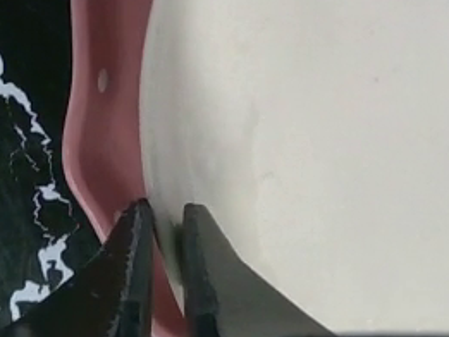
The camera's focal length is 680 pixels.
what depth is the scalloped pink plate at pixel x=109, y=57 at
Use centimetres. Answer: about 19.0 centimetres
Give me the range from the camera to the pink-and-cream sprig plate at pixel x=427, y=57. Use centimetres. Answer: about 18.3 centimetres
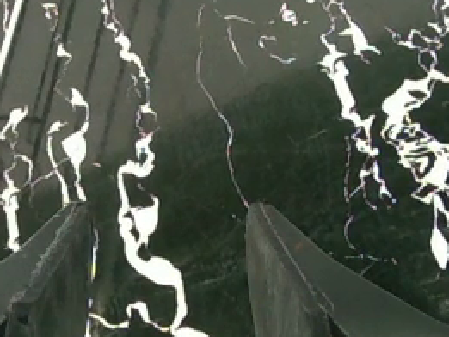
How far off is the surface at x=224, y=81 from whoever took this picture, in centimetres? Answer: about 34.4 centimetres
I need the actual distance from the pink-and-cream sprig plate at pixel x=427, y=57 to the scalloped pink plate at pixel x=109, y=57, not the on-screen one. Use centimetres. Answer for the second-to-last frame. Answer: about 8.7 centimetres
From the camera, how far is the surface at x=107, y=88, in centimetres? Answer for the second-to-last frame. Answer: about 19.1 centimetres
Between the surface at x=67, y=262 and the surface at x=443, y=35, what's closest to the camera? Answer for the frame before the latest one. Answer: the surface at x=443, y=35
